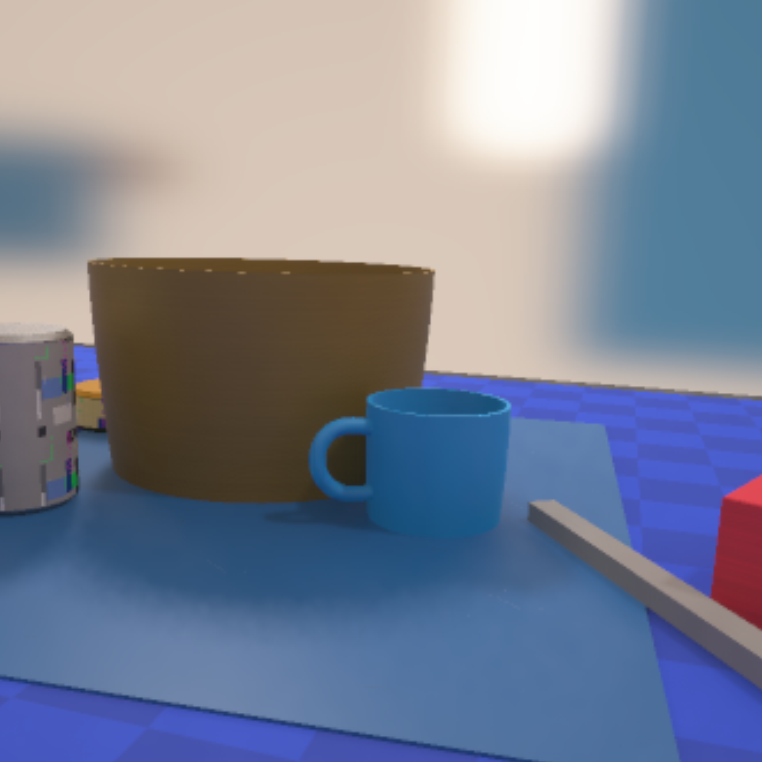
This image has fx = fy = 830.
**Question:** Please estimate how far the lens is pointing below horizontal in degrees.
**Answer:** 10

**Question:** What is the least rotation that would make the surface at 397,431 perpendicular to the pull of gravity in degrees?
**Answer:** 89

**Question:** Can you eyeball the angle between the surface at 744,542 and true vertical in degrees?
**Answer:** 0

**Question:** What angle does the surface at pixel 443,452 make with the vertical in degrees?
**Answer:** 1

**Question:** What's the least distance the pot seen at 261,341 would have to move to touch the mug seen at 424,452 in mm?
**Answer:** 9

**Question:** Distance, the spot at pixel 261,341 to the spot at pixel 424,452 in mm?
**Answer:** 123

